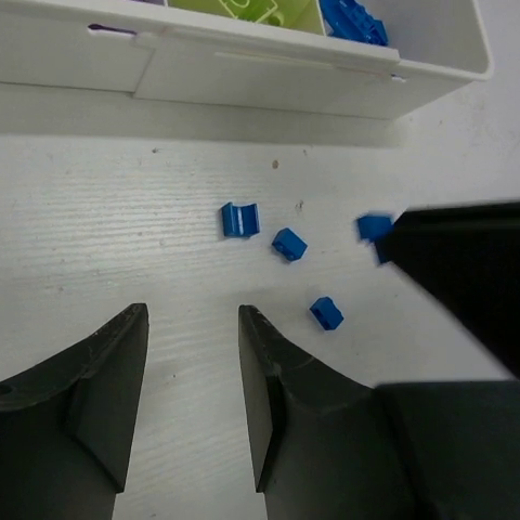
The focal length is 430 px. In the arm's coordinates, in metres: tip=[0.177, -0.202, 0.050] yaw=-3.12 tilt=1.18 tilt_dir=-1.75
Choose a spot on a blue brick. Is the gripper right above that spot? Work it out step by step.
Blue brick: at (288, 244)
Going straight down, the gripper lands at: (157, 326)
Offset right in the image ≈ 0.068 m
Offset up in the image ≈ 0.045 m
Image right, in the arm's axes = (cos(yaw), sin(yaw)) = (cos(-3.12), sin(-3.12)) = (-1.000, -0.022)
Image up, in the arm's axes = (-sin(yaw), cos(yaw)) = (0.022, -1.000)
Move = offset right × image right + offset up × image up = 0.068 × (-1.000, -0.022) + 0.045 × (0.022, -1.000) = (-0.067, -0.046) m
New position = tip + move = (0.177, -0.202) + (-0.067, -0.046) = (0.110, -0.248) m
Length of the move = √((-0.067)² + (-0.046)²) = 0.081 m
Lined up (within 0.02 m)? 0.081 ≥ 0.02, so no
